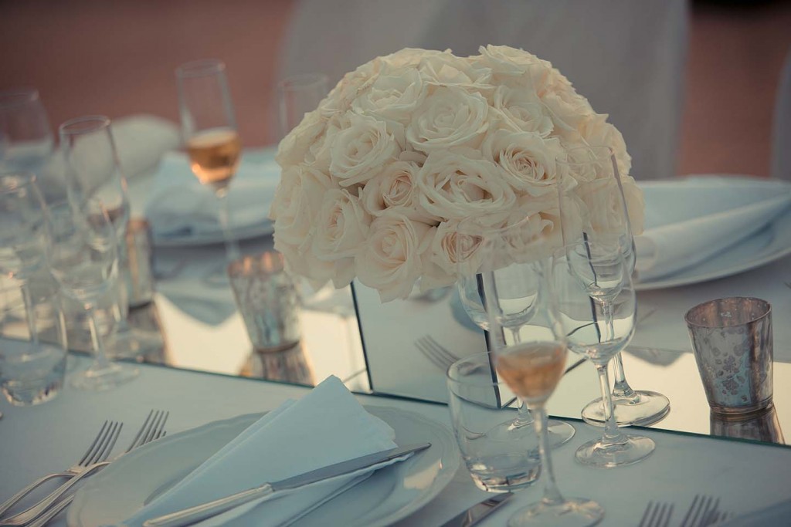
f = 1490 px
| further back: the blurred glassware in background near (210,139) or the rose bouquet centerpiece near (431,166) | the blurred glassware in background |
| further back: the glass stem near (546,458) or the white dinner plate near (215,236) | the white dinner plate |
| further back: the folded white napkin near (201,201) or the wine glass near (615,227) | the folded white napkin |
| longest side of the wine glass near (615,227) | 208 millimetres |
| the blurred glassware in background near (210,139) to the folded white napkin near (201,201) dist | 97 millimetres |
